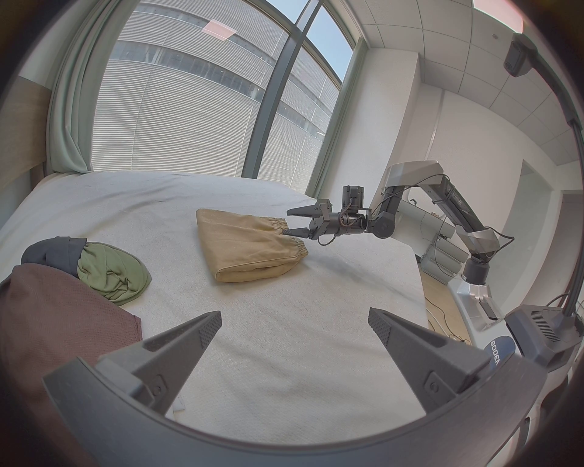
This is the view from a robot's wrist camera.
Input: Checking: how far is the spot at pixel (283, 239) from the spot at pixel (323, 131) (centimetres)? Leave out the unit.
Output: 210
Input: Of the two, the spot at pixel (283, 239) and the spot at pixel (314, 188), which is closest to the camera?
Output: spot at pixel (283, 239)
Input: Estimate how far from the lens the spot at pixel (427, 168) is. Report lengths in centimetres. Leave out the unit.
Output: 27
Input: At what distance from the camera does the spot at pixel (330, 108) appear (centimetres)? Leave out the unit.
Output: 174
Input: depth from camera for the spot at pixel (323, 131)
Report lengths in centimetres. Leave out the unit.
Output: 188
Input: Where along the depth axis is the spot at pixel (312, 145), counting from the camera (centimetres)? Leave out the unit.
Output: 188
